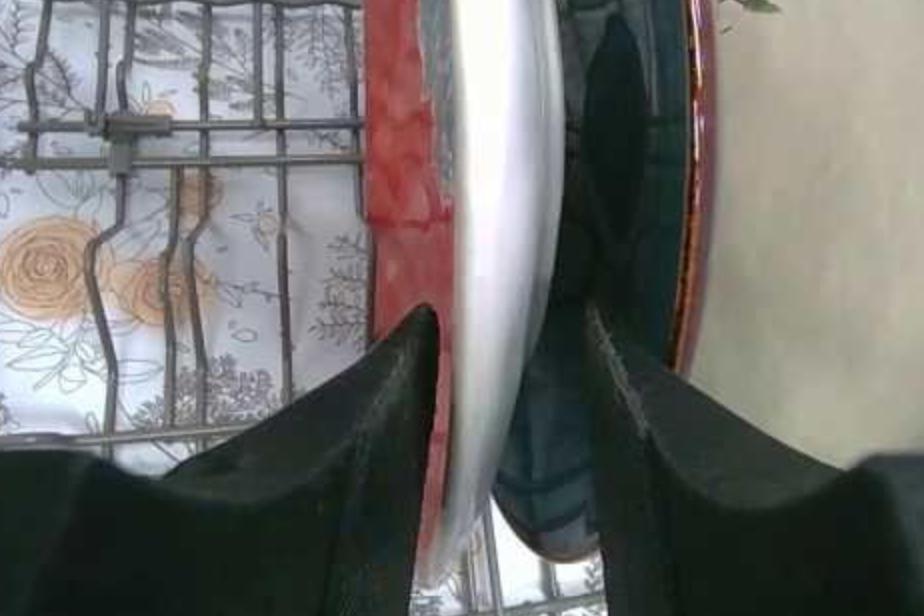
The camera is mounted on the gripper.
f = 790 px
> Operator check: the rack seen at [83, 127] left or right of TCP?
Left
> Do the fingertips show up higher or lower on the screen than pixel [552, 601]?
Higher
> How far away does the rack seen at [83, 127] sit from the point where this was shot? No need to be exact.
30 centimeters
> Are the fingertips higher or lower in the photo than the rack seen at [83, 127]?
Lower
